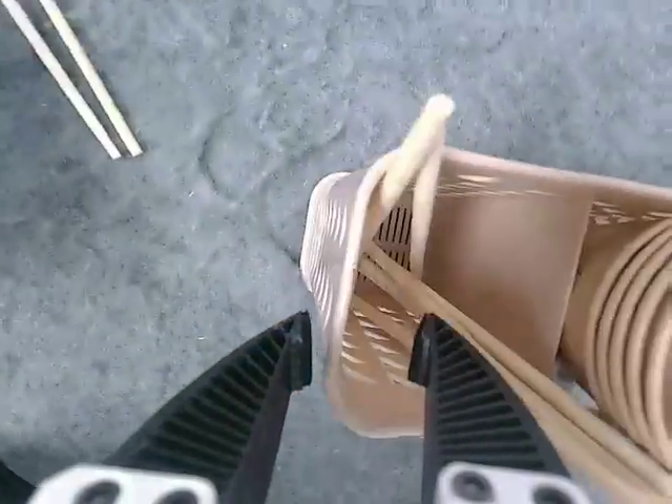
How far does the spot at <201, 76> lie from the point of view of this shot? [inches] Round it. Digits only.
10
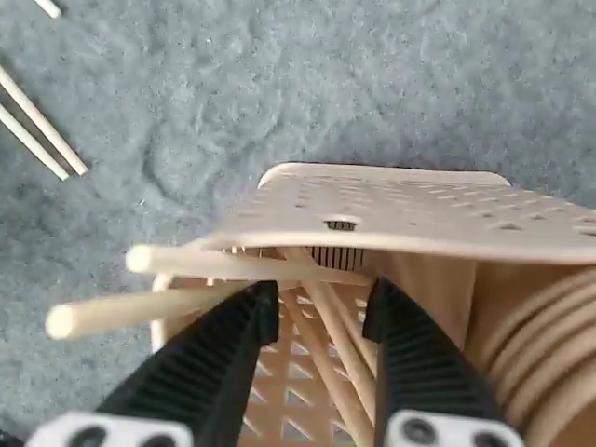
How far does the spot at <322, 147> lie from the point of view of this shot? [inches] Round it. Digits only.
10
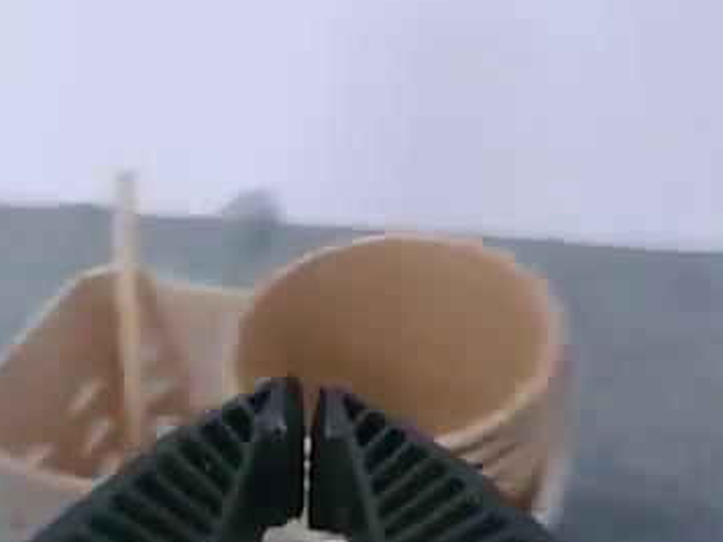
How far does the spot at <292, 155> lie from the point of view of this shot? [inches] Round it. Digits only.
23
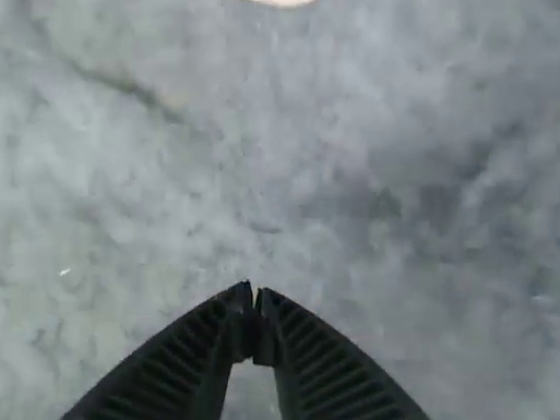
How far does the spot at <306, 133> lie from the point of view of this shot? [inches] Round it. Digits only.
7
